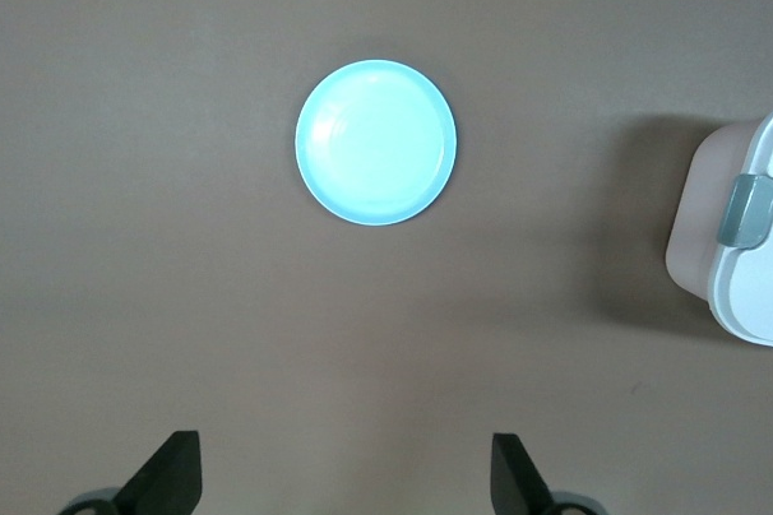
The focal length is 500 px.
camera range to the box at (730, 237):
17.4 inches
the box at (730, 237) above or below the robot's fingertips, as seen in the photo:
above
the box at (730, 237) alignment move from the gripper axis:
right by 13.0 inches, up by 2.8 inches
